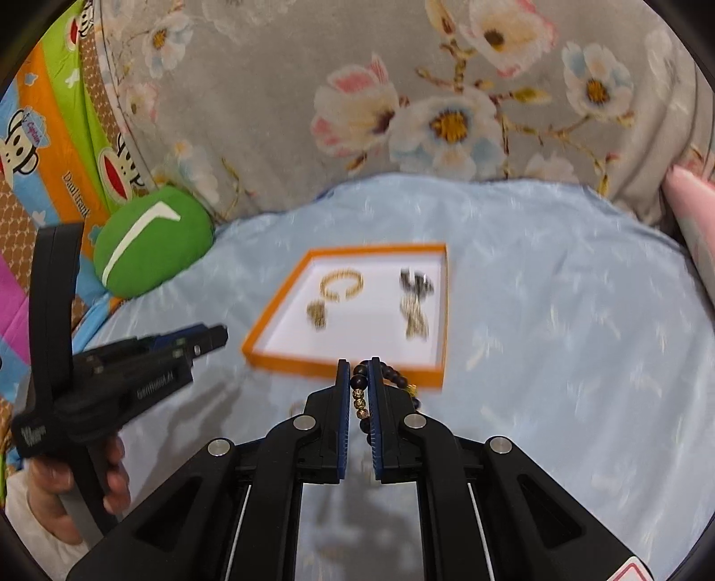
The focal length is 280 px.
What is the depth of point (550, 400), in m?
0.188
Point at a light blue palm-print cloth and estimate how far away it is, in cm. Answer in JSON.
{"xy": [582, 342], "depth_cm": 22.0}
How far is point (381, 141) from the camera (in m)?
0.455
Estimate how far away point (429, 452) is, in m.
0.062
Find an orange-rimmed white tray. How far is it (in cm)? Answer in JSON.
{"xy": [366, 325], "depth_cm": 31.3}
